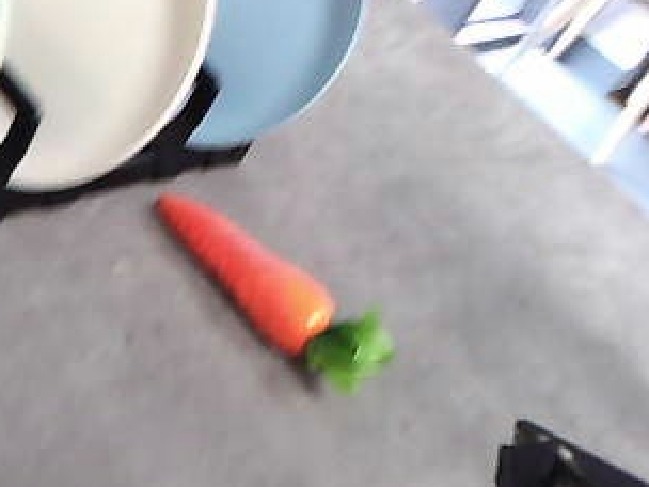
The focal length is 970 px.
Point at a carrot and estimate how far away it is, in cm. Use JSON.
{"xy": [285, 302], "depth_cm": 57.7}
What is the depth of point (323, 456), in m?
0.542
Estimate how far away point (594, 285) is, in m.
0.805
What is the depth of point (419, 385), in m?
0.622
